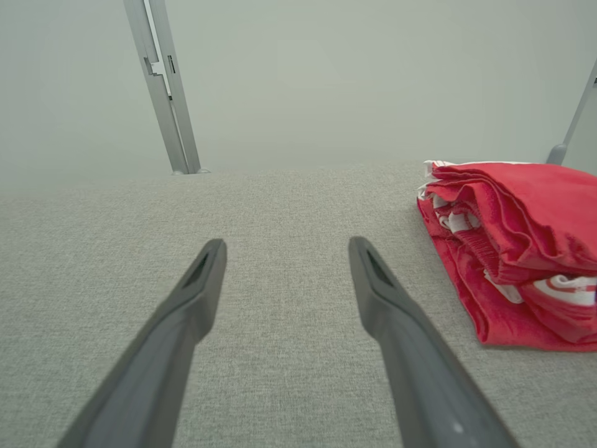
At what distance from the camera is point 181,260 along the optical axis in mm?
264

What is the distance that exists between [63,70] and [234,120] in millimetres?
387

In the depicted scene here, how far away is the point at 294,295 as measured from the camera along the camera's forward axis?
23.2 centimetres

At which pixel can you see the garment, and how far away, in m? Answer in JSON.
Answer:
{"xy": [549, 249], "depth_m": 0.164}

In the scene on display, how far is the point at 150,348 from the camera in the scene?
6.4 centimetres

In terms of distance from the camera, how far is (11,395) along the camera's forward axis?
16.9 cm

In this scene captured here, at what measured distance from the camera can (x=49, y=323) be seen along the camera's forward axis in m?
0.210

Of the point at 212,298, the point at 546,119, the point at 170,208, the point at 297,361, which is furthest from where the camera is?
the point at 546,119

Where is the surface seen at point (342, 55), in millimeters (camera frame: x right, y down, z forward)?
(95, -361, 660)

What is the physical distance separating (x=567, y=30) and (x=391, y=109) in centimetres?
40.7

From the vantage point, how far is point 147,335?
6.8 cm

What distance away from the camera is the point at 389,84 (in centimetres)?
70.3

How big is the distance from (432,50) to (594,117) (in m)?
0.570

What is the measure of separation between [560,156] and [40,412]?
1.122 metres

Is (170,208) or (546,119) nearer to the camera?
(170,208)

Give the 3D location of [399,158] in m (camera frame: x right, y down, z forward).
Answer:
(0.259, -0.169, 0.810)

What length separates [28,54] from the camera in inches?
23.34

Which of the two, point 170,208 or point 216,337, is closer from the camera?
point 216,337
